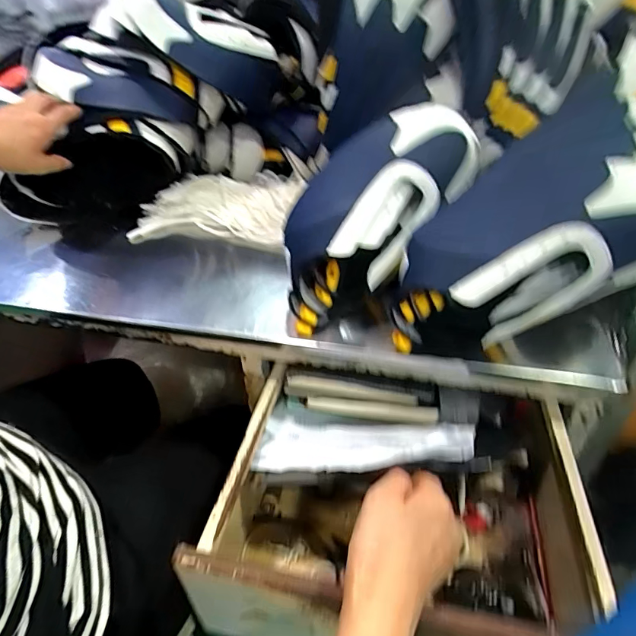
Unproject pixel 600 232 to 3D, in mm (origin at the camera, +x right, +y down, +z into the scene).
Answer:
(227, -69, 343)

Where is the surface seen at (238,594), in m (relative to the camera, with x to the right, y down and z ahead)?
(-0.060, 0.208, 0.320)

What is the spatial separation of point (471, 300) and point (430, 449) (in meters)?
0.13

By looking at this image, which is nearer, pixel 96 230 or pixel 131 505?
pixel 131 505

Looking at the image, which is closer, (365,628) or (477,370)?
(365,628)

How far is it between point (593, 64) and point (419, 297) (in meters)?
0.33

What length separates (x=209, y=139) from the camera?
29.30 inches

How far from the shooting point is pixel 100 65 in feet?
1.94

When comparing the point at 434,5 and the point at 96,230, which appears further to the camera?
the point at 96,230

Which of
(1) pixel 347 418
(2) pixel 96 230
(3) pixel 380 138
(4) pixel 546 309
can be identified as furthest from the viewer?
(2) pixel 96 230

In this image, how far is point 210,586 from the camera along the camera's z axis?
0.32 metres

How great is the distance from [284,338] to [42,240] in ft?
1.65

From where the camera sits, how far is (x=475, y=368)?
41.0 cm

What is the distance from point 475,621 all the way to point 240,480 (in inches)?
8.08

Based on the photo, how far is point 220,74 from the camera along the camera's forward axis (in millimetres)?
606

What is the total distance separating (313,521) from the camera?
0.46 meters

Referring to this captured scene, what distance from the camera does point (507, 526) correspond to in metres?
0.45

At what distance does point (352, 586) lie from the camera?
0.25 m

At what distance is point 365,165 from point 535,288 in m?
0.20

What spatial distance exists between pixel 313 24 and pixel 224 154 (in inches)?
9.68

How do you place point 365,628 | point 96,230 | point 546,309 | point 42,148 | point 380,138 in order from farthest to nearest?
point 96,230
point 42,148
point 380,138
point 546,309
point 365,628

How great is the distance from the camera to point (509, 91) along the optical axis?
1.463ft

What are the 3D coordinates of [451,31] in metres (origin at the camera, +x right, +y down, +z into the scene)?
(0.145, -0.310, 0.462)
